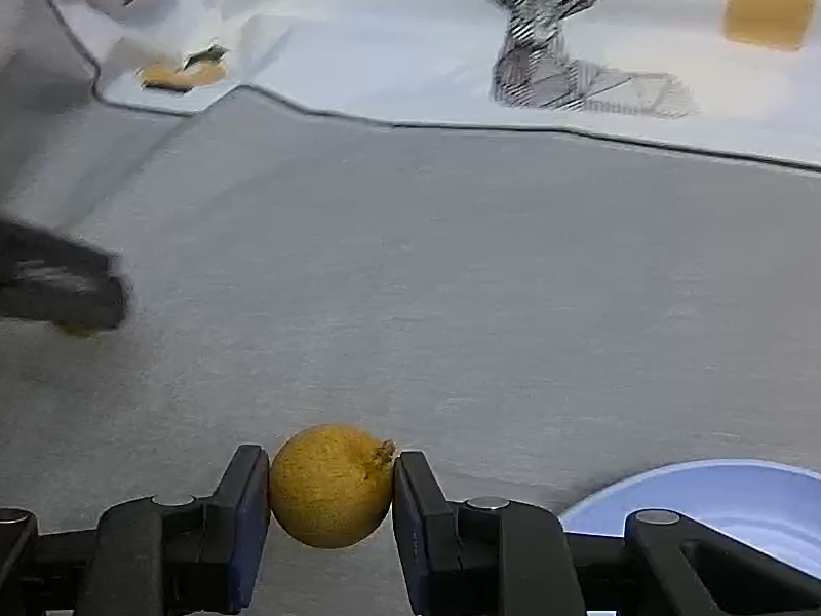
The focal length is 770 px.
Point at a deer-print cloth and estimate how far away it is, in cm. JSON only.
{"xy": [546, 11], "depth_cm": 46.4}
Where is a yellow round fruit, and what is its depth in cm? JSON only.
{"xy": [330, 499], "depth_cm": 12.8}
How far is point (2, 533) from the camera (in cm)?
8.5
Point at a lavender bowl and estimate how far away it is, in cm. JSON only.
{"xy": [803, 514], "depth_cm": 22.9}
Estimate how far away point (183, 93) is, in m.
0.463
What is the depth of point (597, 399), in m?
0.294
